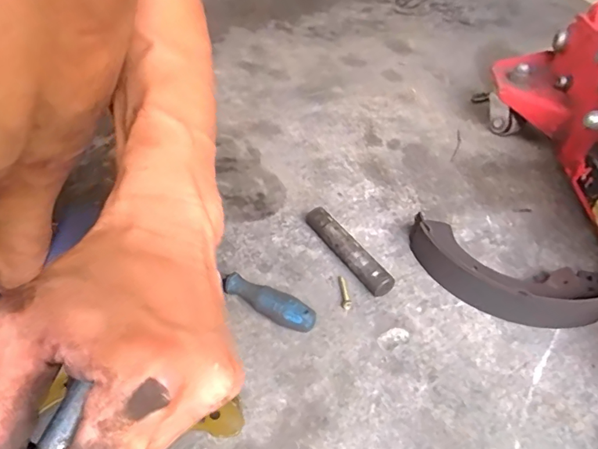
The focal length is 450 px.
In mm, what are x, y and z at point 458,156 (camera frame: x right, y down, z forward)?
(222, -94, 652)

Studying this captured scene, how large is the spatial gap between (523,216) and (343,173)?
0.741 ft

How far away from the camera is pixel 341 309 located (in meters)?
0.445

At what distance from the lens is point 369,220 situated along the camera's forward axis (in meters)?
0.545

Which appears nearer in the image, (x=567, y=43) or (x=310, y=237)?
(x=310, y=237)

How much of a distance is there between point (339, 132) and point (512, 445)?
45.8 centimetres

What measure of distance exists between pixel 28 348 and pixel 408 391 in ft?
1.072

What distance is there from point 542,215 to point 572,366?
0.216m

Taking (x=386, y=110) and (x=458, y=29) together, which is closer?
(x=386, y=110)

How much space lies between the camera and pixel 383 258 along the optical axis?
50.0 cm

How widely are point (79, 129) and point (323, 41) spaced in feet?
2.546

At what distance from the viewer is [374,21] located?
3.345ft

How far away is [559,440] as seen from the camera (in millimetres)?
365

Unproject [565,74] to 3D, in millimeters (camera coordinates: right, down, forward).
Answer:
(358, -201, 645)

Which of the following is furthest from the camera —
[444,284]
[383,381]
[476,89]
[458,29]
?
[458,29]

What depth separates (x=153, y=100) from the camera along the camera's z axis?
9.09 inches

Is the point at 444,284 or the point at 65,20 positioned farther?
the point at 444,284

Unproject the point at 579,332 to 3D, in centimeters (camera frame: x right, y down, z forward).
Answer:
(26.8, 10.5, 44.4)

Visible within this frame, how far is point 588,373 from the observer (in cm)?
41.2

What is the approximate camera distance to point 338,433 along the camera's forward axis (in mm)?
355

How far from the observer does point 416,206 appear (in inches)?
22.38

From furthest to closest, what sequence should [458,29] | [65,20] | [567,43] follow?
[458,29] → [567,43] → [65,20]

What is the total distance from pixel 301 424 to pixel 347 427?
0.122 feet
